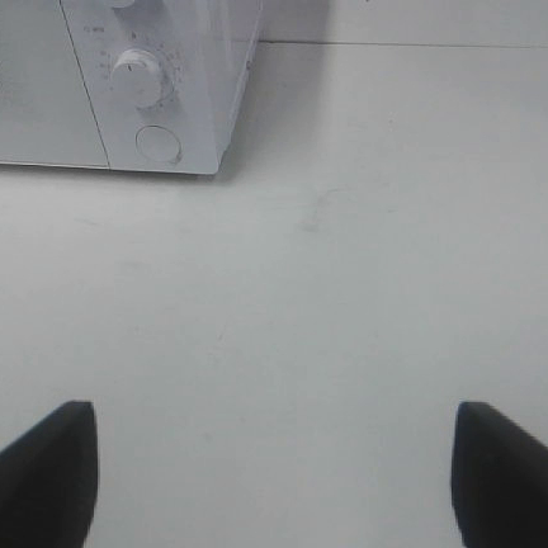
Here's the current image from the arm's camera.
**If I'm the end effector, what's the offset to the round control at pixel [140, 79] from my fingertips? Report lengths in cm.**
Left: 8.8 cm, then up: 4.5 cm, then forward: 36.7 cm

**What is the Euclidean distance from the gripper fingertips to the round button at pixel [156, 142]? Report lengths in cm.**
42.3 cm

